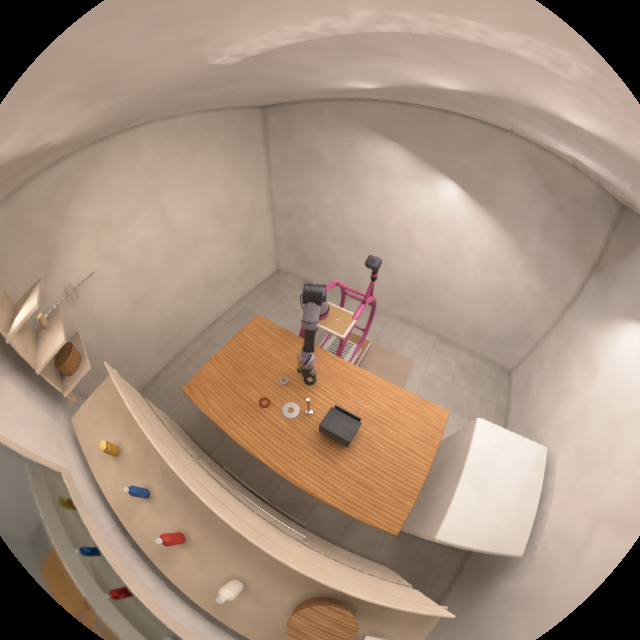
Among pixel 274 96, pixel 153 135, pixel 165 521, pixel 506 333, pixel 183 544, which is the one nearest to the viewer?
pixel 183 544

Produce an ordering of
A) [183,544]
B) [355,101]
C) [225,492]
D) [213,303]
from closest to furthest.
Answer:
[183,544], [225,492], [355,101], [213,303]

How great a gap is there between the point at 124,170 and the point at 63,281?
1.07 m

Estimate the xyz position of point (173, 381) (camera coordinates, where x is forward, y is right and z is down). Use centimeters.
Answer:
(234.6, -176.0, 73.9)

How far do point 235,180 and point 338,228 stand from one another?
1.40m

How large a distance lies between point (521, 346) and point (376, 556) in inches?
110.35

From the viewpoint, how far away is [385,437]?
124.9 centimetres

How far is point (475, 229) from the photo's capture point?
70.15 inches

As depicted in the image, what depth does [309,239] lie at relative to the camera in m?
3.06

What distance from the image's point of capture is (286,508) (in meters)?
1.54

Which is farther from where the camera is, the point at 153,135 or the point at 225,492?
the point at 153,135

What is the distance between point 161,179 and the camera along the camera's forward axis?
1533 millimetres

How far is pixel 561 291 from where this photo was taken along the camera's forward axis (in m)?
1.47

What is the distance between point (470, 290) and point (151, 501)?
321.3 cm

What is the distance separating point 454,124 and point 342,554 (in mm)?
3462

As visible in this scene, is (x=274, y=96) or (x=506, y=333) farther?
(x=506, y=333)

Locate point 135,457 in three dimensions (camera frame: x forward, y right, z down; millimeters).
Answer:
(854, -1041, 776)

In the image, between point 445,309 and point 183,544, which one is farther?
point 445,309

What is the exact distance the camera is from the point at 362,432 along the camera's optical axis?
4.190 ft

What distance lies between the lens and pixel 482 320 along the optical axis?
7.596 feet

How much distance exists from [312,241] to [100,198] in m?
2.59

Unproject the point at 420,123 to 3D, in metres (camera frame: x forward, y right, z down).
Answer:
(1.410, 0.895, -1.750)

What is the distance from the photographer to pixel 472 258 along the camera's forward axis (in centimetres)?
198.0
